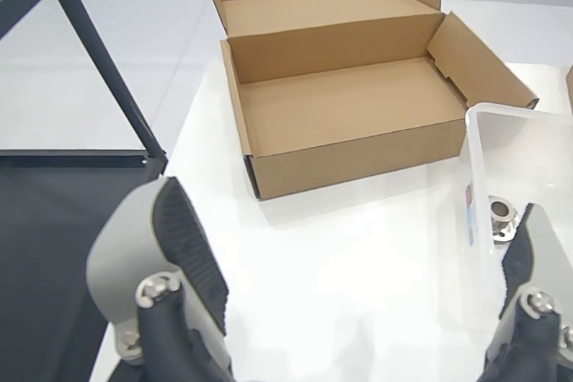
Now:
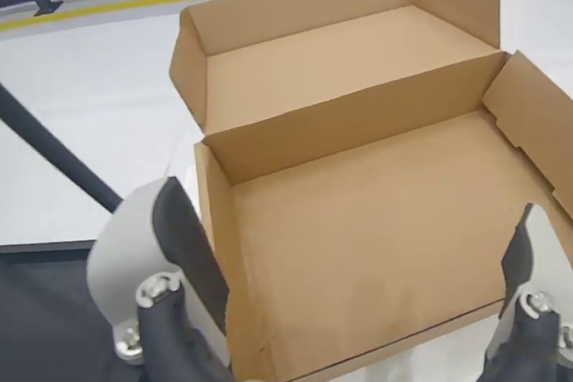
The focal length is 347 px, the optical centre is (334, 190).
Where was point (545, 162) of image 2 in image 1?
[463, 85]
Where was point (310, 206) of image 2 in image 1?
[297, 101]
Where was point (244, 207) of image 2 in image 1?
[250, 97]
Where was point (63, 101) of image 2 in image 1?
[50, 59]
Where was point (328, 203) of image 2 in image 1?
[310, 101]
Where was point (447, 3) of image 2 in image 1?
out of view
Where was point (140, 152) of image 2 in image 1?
hidden
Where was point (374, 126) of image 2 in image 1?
[348, 55]
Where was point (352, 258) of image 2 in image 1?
[325, 132]
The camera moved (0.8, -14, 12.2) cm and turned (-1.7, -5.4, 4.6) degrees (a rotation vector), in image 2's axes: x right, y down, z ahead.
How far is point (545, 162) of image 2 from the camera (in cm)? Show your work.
In image 1: (463, 85)
Lens distortion: small
Without the rotation = (463, 85) rotated by (1.7, 5.4, -4.6) degrees = (493, 57)
Parallax in y = 57 - 162 = -105 px
Pixels from centre = 57 - 190 = -133 px
Depth = (focal length × move down - pixels from centre × move ahead) / parallax = (347 × (-14) - (-133) × 12.2) / (-105) = (-4858 - (-1622.6)) / (-105) = -3235.4 / (-105) = 30.8 cm
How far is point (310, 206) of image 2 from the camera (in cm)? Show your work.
In image 1: (297, 101)
Lens distortion: small
Without the rotation = (297, 101) rotated by (1.7, 5.4, -4.6) degrees = (322, 93)
Parallax in y = 93 - 206 = -113 px
Pixels from centre = 93 - 190 = -97 px
Depth = (focal length × move down - pixels from centre × move ahead) / parallax = (347 × (-14) - (-97) × 12.2) / (-113) = (-4858 - (-1183.4)) / (-113) = -3674.6 / (-113) = 32.5 cm
